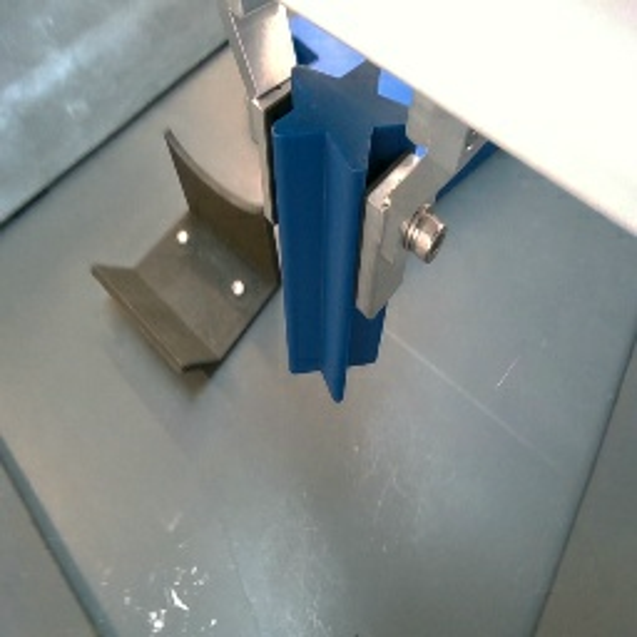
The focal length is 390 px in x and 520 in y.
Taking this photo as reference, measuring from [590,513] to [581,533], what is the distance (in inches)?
0.46

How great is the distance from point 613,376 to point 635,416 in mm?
35

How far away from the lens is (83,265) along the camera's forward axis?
37.6 centimetres

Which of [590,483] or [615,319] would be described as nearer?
[590,483]

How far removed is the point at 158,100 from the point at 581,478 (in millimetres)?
520

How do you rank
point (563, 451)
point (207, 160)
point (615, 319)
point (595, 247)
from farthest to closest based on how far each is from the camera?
point (207, 160), point (595, 247), point (615, 319), point (563, 451)

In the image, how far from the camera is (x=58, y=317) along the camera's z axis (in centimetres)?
35.1

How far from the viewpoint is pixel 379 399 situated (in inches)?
11.65

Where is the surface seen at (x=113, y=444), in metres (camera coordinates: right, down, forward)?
(-0.152, 0.073, 0.296)

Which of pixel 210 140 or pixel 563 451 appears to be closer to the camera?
pixel 563 451

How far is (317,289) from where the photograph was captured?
14.8 centimetres

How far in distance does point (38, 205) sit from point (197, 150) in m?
0.177

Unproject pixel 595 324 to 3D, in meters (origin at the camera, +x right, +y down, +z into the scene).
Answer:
(0.228, 0.004, 0.308)

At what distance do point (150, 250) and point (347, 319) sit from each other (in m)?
0.285

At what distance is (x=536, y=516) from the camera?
0.831 ft

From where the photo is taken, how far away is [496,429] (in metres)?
0.279

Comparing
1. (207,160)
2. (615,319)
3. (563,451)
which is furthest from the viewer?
(207,160)

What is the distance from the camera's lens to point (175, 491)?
0.912 ft

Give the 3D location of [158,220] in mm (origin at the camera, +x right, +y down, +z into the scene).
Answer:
(-156, -75, 394)

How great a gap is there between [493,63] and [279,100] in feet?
0.270

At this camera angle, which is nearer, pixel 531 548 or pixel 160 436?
pixel 531 548

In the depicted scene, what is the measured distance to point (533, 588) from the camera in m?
0.237

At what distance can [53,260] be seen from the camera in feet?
1.251
